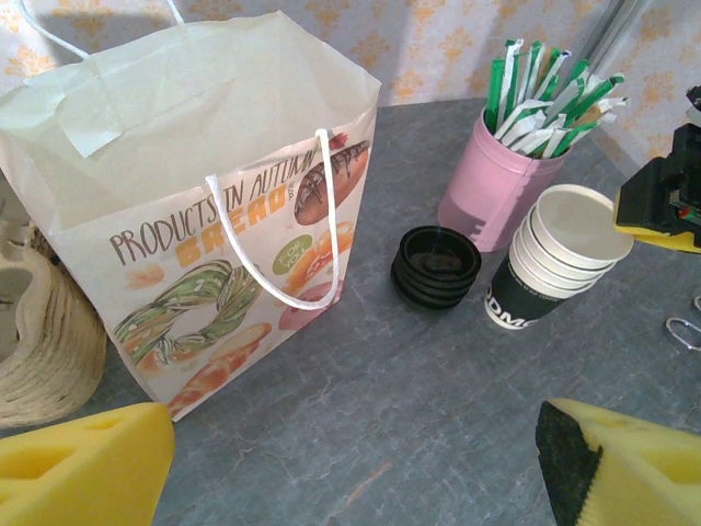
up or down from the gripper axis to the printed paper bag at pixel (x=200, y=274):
down
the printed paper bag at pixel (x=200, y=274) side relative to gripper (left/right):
left
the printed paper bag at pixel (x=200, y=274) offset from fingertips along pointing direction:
157 millimeters
